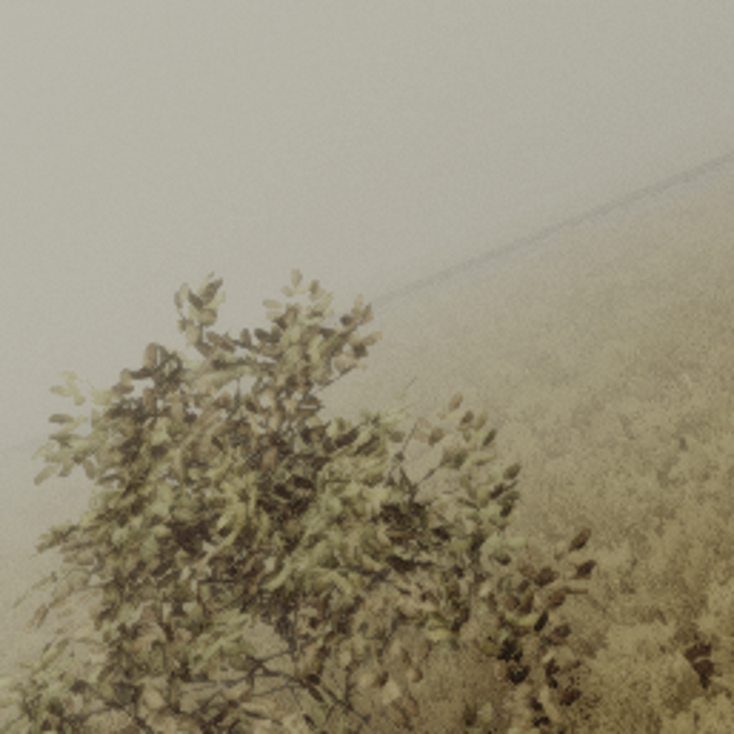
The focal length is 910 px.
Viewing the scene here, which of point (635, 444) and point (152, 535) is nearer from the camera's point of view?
point (152, 535)

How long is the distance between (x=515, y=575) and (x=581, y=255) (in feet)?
54.7

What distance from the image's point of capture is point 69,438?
531cm

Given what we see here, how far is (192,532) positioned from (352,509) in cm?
106

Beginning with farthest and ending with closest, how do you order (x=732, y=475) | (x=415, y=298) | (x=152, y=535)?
(x=415, y=298) → (x=732, y=475) → (x=152, y=535)

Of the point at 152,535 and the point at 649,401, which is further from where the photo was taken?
the point at 649,401

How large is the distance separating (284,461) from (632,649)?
2312 mm

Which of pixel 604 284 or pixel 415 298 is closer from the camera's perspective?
pixel 604 284

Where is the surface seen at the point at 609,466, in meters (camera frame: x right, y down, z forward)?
(2.15, 0.86, 7.99)

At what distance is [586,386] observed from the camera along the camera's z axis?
464 inches

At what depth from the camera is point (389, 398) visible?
639 inches

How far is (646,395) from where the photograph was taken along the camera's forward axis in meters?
9.92

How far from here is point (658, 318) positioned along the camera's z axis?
13.0 metres

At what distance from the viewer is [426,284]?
2987 centimetres

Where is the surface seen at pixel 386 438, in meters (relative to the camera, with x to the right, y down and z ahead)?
(0.16, 0.40, 5.75)

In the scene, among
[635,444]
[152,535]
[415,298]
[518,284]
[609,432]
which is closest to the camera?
[152,535]

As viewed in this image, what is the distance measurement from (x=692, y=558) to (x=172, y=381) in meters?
3.22

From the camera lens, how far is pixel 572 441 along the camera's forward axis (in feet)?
31.7

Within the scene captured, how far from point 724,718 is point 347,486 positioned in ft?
7.20

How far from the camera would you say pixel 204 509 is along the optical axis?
194 inches

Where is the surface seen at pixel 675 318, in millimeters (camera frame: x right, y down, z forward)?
(4223, -650, 12009)

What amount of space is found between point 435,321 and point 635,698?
17.3m

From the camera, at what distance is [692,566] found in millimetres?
5651
